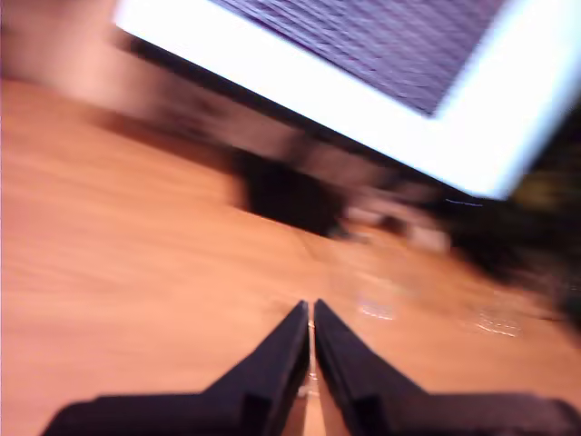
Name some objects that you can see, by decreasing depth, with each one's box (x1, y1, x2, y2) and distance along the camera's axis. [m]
- clear drinking glass: [477, 256, 565, 337], 0.728 m
- computer monitor: [114, 0, 581, 200], 0.542 m
- clear drinking glass: [330, 223, 394, 320], 0.492 m

